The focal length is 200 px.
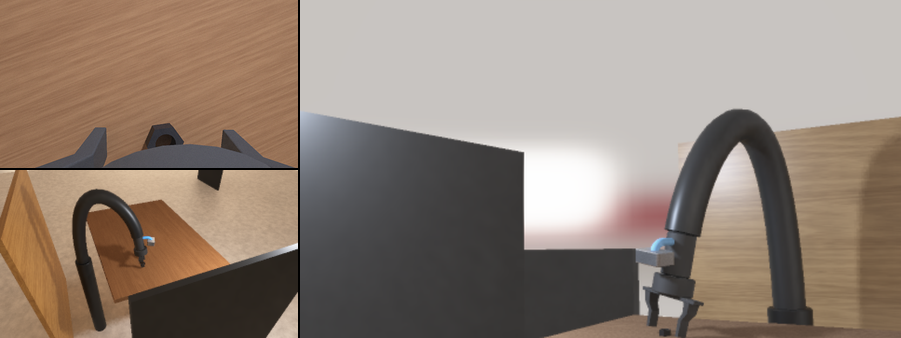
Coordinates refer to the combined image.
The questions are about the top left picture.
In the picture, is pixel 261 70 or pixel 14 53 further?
pixel 261 70

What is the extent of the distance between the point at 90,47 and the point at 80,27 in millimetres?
13

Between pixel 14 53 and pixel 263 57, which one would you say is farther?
pixel 263 57

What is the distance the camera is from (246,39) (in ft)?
0.429

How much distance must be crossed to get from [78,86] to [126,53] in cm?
3.4

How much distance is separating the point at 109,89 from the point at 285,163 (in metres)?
0.131

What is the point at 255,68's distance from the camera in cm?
13.3

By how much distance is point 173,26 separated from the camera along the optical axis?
12.4 cm

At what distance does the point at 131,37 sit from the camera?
12.1 centimetres

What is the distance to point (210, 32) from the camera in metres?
0.127

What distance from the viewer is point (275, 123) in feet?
0.449

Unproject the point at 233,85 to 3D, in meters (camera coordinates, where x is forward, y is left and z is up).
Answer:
(0.131, -0.056, -0.001)

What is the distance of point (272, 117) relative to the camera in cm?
13.6

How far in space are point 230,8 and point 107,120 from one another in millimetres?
105

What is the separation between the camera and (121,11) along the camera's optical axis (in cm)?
11.9

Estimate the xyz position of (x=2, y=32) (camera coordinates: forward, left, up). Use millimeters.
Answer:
(111, 81, 29)

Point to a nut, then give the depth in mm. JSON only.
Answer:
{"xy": [160, 131], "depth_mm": 116}
